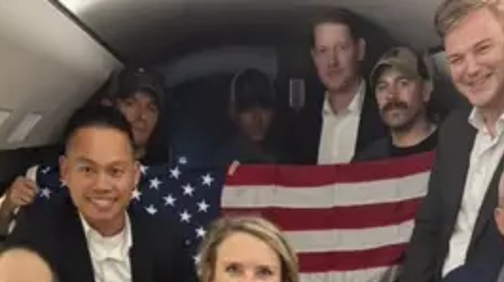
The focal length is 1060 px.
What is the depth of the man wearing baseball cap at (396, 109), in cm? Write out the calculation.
Endpoints: (396, 47), (396, 157)
Real size ≈ 30.8 cm
Size in the image = 157 − 47 = 110 px
Depth = focal length × real size ÷ size in the image = 1060 × 30.8 ÷ 110 = 296.8 cm
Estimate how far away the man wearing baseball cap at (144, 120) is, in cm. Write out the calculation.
Endpoints: (138, 66), (143, 164)
Real size ≈ 30.1 cm
Size in the image = √((143 − 138)² + (164 − 66)²) = 98 px
Depth = focal length × real size ÷ size in the image = 1060 × 30.1 ÷ 98 = 325.6 cm
